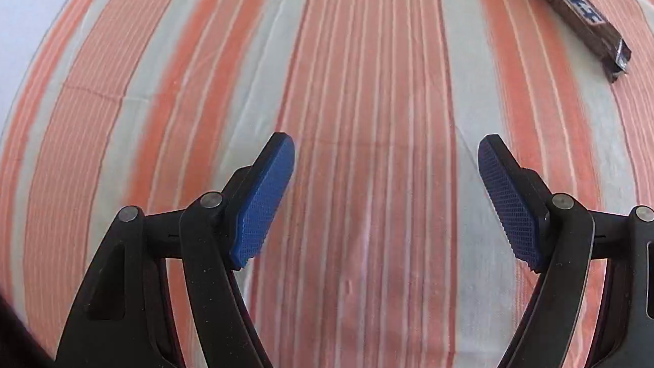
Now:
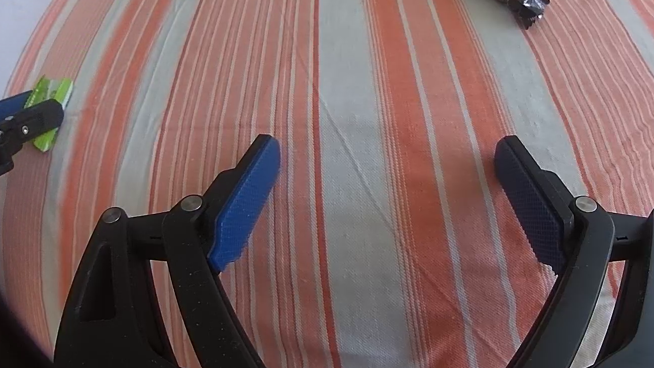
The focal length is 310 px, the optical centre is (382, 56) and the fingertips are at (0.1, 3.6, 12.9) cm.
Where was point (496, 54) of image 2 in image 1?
[591, 103]
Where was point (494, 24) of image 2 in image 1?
[590, 75]
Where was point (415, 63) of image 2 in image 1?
[533, 103]
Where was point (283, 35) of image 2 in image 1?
[413, 53]
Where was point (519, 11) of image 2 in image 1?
[609, 66]
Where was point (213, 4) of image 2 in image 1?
[325, 1]
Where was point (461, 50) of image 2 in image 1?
[566, 96]
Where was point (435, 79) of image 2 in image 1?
[548, 120]
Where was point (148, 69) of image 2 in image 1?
[249, 62]
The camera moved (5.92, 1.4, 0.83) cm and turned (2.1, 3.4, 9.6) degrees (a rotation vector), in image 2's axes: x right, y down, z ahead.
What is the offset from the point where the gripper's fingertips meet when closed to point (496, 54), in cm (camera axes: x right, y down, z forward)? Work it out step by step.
Match in image 1: (591, 103)
Lens distortion: too large to triangulate
Depth by eye ≈ 14.7 cm
Right of the camera ≈ 5.7 cm
Down from the camera ≈ -0.1 cm
From the fingertips = (right, down, depth) − fingertips = (5.7, -0.1, 14.7) − (0.1, 3.6, 12.9) = (5.6, -3.7, 1.8) cm
If I closed now, would that point be between the fingertips? no
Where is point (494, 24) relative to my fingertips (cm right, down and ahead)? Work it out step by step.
Match in image 1: (590, 75)
Lens distortion: too large to triangulate
Depth by eye ≈ 16.0 cm
Right of the camera ≈ 6.0 cm
Down from the camera ≈ -1.7 cm
From the fingertips = (right, down, depth) − fingertips = (6.0, -1.7, 16.0) − (0.1, 3.6, 12.9) = (5.9, -5.3, 3.1) cm
If I closed now, would that point be between the fingertips? no
